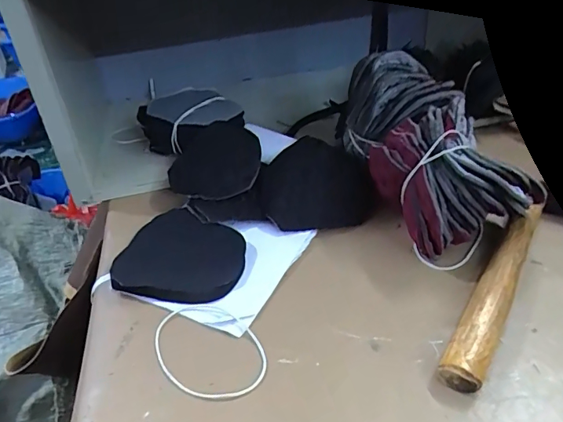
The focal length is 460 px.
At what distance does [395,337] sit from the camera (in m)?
0.318

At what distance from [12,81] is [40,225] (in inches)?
51.80

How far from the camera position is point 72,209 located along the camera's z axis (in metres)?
1.212

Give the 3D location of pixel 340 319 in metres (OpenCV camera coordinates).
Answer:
(0.043, 0.079, 0.334)

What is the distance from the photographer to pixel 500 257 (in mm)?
343

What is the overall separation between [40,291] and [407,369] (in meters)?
0.654

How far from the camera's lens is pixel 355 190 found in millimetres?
428

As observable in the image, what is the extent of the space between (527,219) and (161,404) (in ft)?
1.018

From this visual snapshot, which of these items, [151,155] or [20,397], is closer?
[151,155]

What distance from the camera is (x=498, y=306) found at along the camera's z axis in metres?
0.308

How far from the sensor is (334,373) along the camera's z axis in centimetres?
30.0

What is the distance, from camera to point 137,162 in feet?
1.881

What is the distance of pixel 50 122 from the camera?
0.430m

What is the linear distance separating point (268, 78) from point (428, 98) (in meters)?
0.352

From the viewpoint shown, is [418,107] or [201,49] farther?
[201,49]

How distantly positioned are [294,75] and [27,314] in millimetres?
558

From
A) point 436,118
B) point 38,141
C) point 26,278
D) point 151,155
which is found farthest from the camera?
point 38,141

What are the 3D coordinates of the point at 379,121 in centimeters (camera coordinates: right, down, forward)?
(8.6, -7.8, 40.3)

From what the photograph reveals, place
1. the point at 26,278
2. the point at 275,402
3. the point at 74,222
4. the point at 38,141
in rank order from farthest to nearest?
the point at 38,141 → the point at 74,222 → the point at 26,278 → the point at 275,402

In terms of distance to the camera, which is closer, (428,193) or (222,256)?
(428,193)

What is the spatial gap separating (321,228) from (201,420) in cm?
19.3

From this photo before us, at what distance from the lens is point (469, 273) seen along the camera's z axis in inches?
14.23

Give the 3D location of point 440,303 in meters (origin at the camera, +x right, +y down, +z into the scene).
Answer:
(0.117, 0.069, 0.339)
